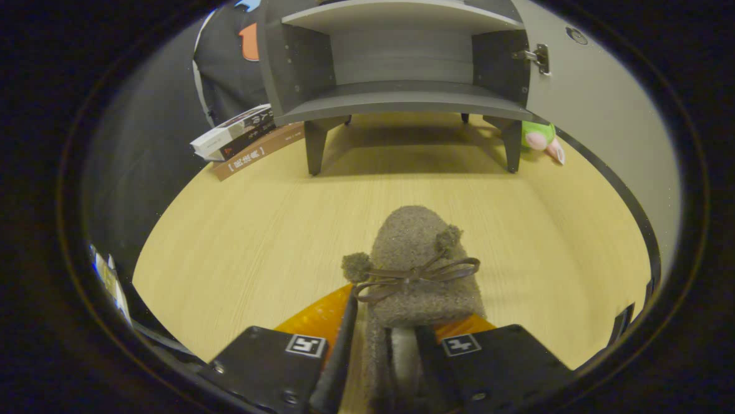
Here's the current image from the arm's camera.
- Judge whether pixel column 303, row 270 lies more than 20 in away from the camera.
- no
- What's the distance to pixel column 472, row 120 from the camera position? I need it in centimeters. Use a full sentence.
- The camera is separated from pixel column 472, row 120 by 51.0 cm.
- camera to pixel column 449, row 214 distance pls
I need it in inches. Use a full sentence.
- Relative to the camera, pixel column 449, row 214 sits at a depth of 9.7 in.
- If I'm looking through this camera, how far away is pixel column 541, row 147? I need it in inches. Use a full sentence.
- The distance from the camera to pixel column 541, row 147 is 11.1 in.
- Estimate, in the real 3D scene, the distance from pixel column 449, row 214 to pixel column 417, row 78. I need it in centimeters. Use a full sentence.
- Taking depth into account, pixel column 449, row 214 and pixel column 417, row 78 are 40.3 cm apart.
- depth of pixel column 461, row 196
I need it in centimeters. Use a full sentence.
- The z-distance from the camera to pixel column 461, row 196 is 27.4 cm.
